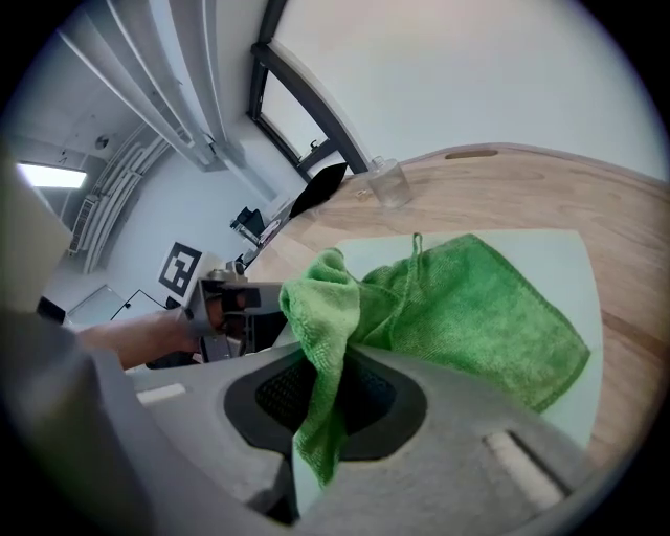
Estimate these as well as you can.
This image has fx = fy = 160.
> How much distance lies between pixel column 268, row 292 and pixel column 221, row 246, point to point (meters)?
2.83
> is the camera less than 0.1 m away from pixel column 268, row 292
No
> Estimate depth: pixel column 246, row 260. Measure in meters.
1.09
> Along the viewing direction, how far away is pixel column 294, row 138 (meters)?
1.31
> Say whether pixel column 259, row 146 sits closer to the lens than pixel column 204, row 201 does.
Yes
